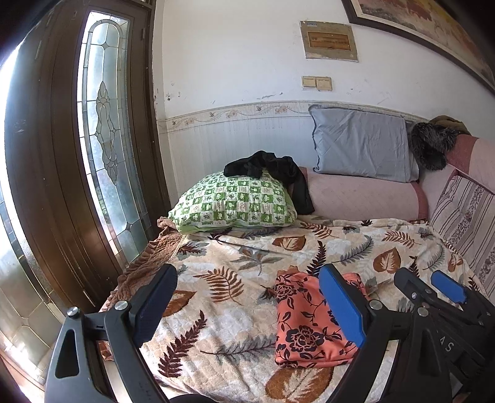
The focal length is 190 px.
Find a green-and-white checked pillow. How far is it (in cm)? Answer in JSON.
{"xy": [219, 202], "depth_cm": 74.5}
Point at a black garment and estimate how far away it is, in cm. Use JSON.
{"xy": [284, 170], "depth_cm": 85.2}
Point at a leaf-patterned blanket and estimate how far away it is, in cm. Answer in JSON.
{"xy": [212, 344], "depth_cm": 34.4}
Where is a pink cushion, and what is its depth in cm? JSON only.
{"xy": [337, 196], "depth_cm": 80.4}
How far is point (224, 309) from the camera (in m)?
0.44
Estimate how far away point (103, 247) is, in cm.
75.9
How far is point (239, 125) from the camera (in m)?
1.05
